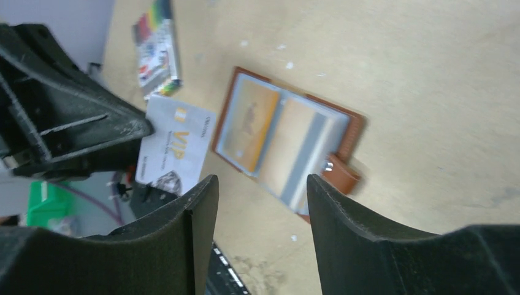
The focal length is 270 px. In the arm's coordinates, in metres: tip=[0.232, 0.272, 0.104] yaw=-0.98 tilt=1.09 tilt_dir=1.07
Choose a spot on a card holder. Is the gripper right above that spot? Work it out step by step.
Card holder: pixel (286, 138)
Spot straight below the gripper: (333, 172)
Offset right in the picture ≈ -0.046 m
Offset up in the picture ≈ 0.028 m
Picture right, in the arm's axes = (cos(yaw), sin(yaw)) = (cos(-0.98), sin(-0.98)) = (0.557, -0.830)
Picture up, in the arm's axes = (-sin(yaw), cos(yaw)) = (0.830, 0.557)
Move = offset right × picture right + offset up × picture up = -0.046 × (0.557, -0.830) + 0.028 × (0.830, 0.557) = (-0.002, 0.054) m
New position = tip + move = (0.232, 0.272) + (-0.002, 0.054) = (0.230, 0.326) m
Length of the move = √((-0.002)² + 0.054²) = 0.054 m
Lined up (within 0.02 m)? 0.054 ≥ 0.02, so no
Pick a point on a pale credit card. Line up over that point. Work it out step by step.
Pale credit card: pixel (174, 149)
Spot straight below the gripper: (333, 172)
Offset right in the picture ≈ -0.103 m
Offset up in the picture ≈ 0.019 m
Picture right, in the arm's axes = (cos(yaw), sin(yaw)) = (cos(-0.98), sin(-0.98)) = (0.557, -0.830)
Picture up, in the arm's axes = (-sin(yaw), cos(yaw)) = (0.830, 0.557)
Move = offset right × picture right + offset up × picture up = -0.103 × (0.557, -0.830) + 0.019 × (0.830, 0.557) = (-0.042, 0.096) m
New position = tip + move = (0.232, 0.272) + (-0.042, 0.096) = (0.190, 0.368) m
Length of the move = √((-0.042)² + 0.096²) = 0.105 m
Lined up before moving (within 0.02 m)? 0.105 ≥ 0.02, so no
